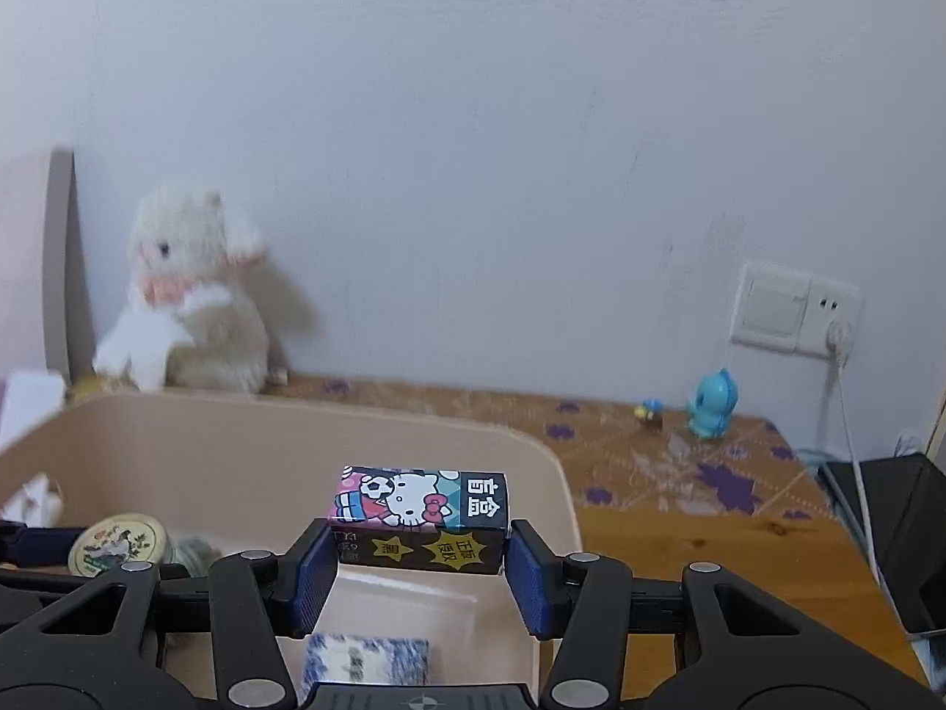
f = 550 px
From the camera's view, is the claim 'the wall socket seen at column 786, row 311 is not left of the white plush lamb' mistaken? no
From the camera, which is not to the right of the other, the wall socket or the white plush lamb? the white plush lamb
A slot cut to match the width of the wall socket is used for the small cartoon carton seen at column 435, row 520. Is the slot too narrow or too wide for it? too wide
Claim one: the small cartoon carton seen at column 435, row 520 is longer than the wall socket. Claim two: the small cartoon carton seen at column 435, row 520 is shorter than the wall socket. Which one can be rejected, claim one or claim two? claim one
